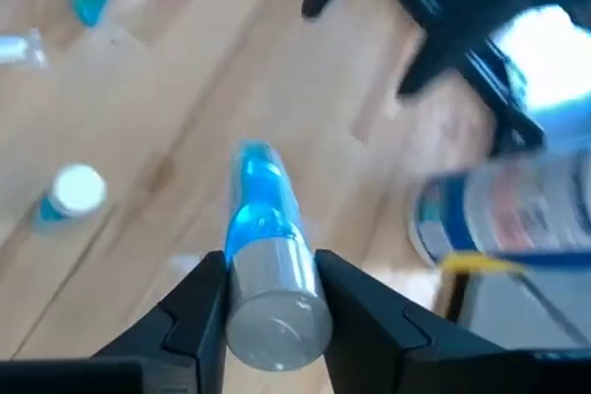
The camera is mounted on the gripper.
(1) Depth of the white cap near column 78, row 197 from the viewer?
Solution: I'd say 19.8 cm.
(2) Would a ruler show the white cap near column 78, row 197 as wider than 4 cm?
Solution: nope
